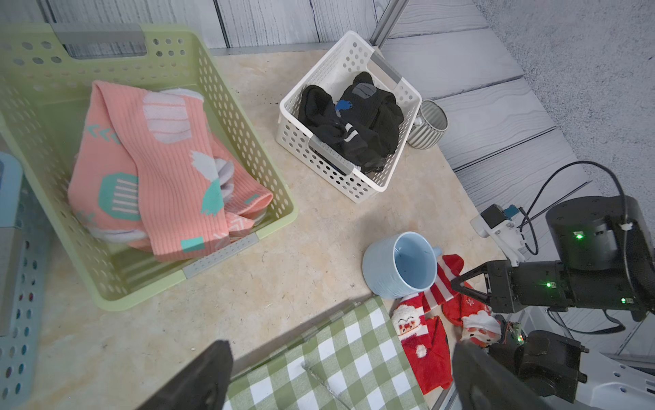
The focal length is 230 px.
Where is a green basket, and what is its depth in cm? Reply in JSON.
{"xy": [62, 93], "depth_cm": 28.6}
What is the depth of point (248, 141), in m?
0.326
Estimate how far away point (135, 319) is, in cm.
26.2
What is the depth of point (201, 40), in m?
0.317
